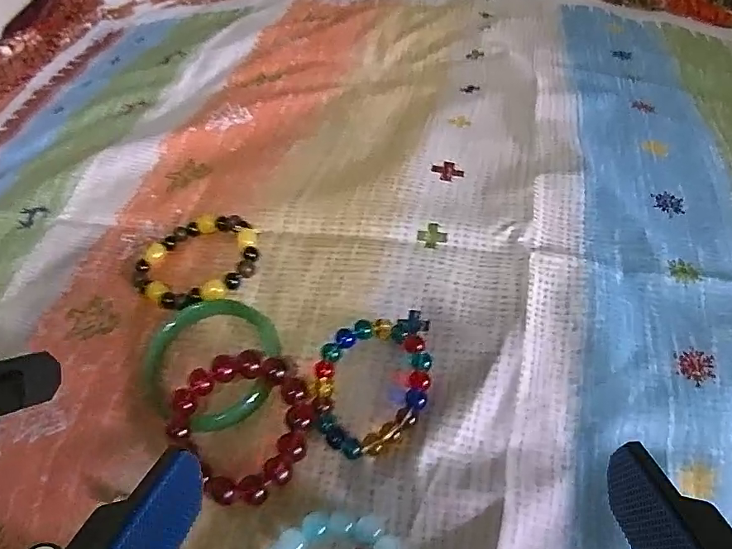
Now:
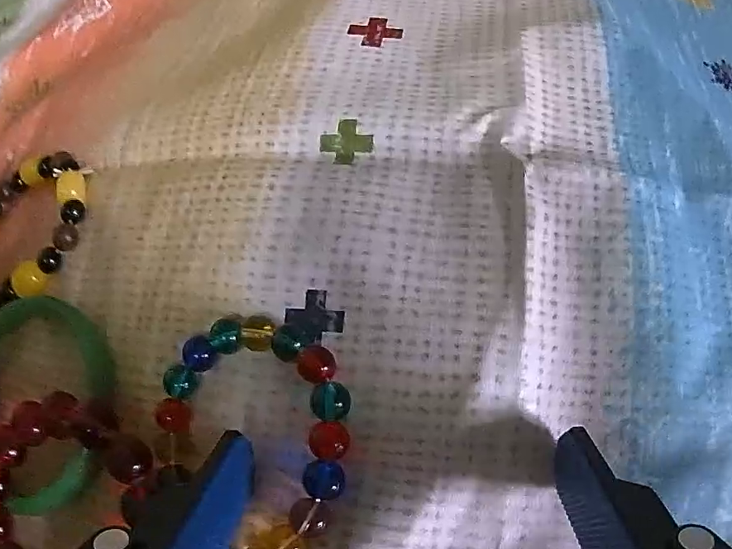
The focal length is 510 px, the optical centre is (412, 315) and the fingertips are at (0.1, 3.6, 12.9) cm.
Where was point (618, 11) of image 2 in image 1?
[597, 162]
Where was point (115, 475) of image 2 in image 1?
[284, 400]
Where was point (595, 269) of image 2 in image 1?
[566, 308]
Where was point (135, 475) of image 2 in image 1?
[297, 399]
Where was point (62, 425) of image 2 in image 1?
[250, 369]
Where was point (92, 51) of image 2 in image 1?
[239, 148]
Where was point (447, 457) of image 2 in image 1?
[481, 393]
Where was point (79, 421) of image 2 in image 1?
[263, 367]
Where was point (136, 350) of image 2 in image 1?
[298, 336]
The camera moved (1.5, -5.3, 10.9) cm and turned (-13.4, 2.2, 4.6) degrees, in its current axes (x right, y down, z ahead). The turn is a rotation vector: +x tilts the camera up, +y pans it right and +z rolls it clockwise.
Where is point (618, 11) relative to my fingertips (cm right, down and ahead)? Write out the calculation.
Match in image 1: (597, 162)
Lens distortion: too large to triangulate
Depth ≈ 17.1 cm
Right of the camera ≈ 8.5 cm
Down from the camera ≈ -12.6 cm
From the fingertips = (right, down, depth) - fingertips = (8.5, -12.6, 17.1) - (0.1, 3.6, 12.9) = (8.4, -16.2, 4.2) cm
Between the fingers? no
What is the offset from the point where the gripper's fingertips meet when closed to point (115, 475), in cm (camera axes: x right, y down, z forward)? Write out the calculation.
Match in image 1: (284, 400)
Lens distortion: too large to triangulate
Depth ≈ 11.5 cm
Right of the camera ≈ -8.0 cm
Down from the camera ≈ 4.3 cm
From the fingertips = (right, down, depth) - fingertips = (-8.0, 4.3, 11.5) - (0.1, 3.6, 12.9) = (-8.1, 0.7, -1.4) cm
Between the fingers? no
